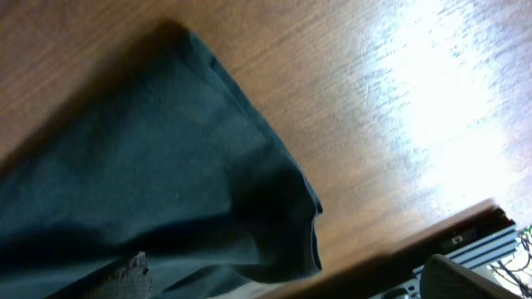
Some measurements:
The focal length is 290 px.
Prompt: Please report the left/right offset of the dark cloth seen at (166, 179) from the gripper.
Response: About 7.3cm to the left, I think.

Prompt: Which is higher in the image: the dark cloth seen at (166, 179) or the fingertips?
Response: The dark cloth seen at (166, 179) is higher in the image.

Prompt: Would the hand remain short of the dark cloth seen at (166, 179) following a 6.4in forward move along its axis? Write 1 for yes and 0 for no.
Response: 0

